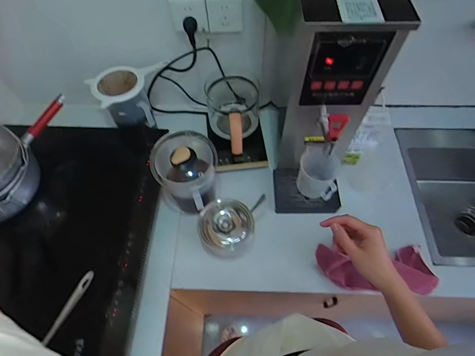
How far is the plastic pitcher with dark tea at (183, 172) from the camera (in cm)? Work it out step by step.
Edge pixels: (188, 130), (188, 213)
Real size: about 21.7 cm
Size in pixels = 213 - 130 = 83 px
Focal length: about 300 px
Depth = focal length * real size / size in pixels = 300 * 21.7 / 83 = 78.4 cm
